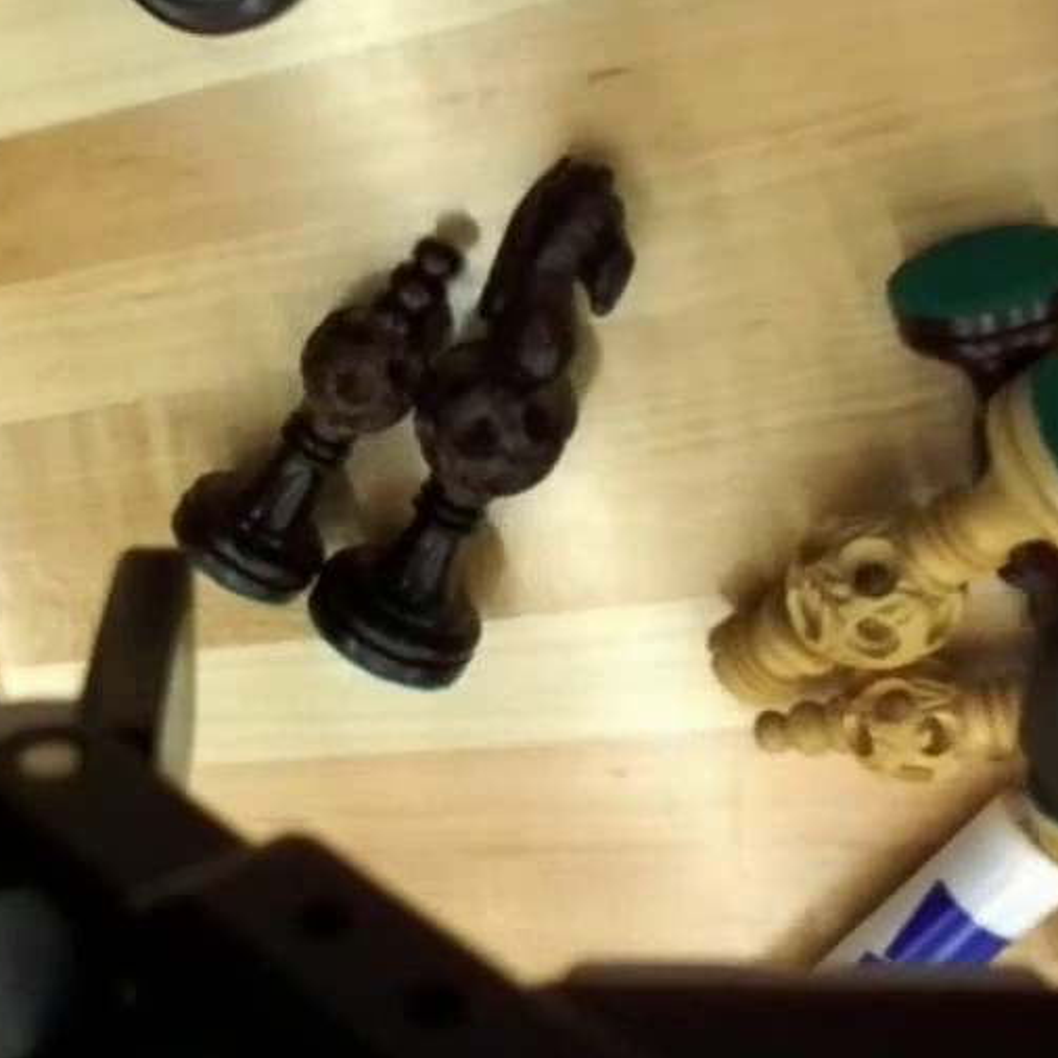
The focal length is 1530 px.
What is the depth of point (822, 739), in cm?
25.8
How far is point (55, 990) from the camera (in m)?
0.114
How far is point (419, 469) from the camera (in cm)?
27.5
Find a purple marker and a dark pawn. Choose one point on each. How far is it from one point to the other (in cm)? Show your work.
Purple marker: at (992, 885), depth ≈ 25.5 cm
Dark pawn: at (239, 523), depth ≈ 26.5 cm
Difference in the image plane ≈ 13.9 cm
Depth difference = 26.5 - 25.5 = 1.0 cm
Straight-line distance = sqrt(difference in the image plane^2 + depth difference^2) = sqrt(13.9^2 + 1.0^2) = 13.9 cm
